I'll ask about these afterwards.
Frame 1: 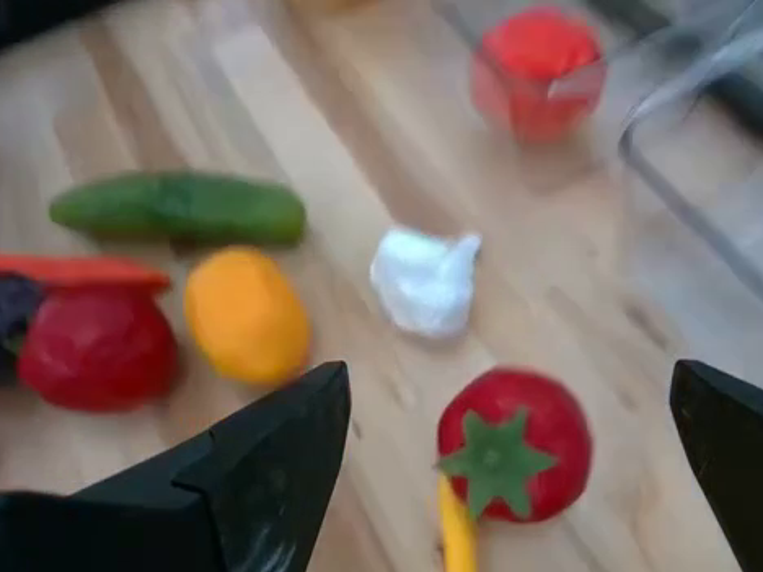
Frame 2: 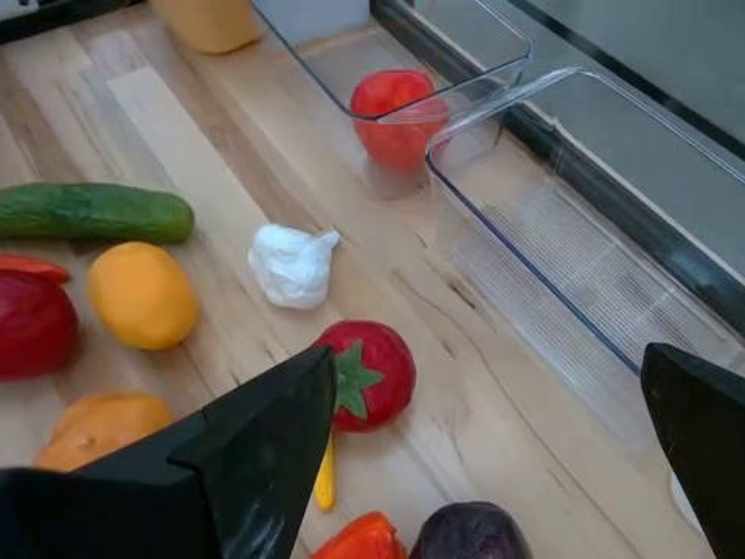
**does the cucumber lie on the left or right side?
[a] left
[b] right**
a

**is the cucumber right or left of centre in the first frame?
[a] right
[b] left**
b

